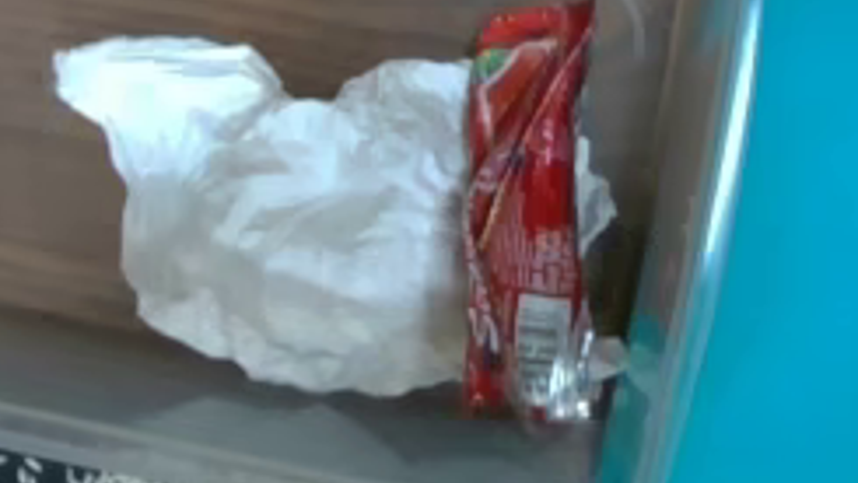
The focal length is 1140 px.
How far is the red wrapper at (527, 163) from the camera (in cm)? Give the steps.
Physical size ≈ 12.8 cm
Opposite edges: (526, 9), (529, 418)
Apparent size = √((529 - 526)² + (418 - 9)²) = 409 px
Depth = focal length · physical size / apparent size = 1140 · 12.8 / 409 = 35.7 cm
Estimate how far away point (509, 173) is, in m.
0.34
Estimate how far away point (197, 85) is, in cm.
37.6
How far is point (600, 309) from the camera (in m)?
0.37
